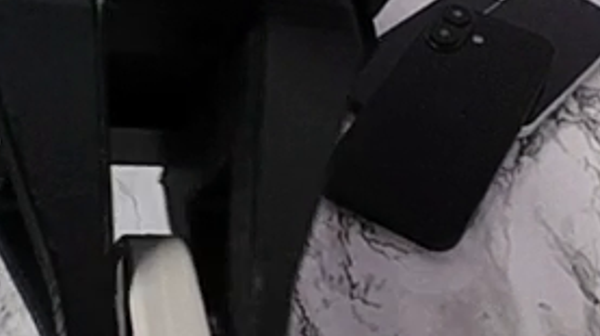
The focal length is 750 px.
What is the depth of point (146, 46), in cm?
13.5
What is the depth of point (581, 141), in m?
0.36
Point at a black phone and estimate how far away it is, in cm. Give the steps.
Pixel: (414, 165)
Opposite edges: (379, 87), (503, 156)
Span in the image = √((503 − 379)² + (156 − 87)²) = 142 px
Physical span ≈ 6.8 cm
Distance from the camera = focal length × physical span / span in the image = 750 × 6.8 / 142 = 35.9 cm
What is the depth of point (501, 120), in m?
0.34
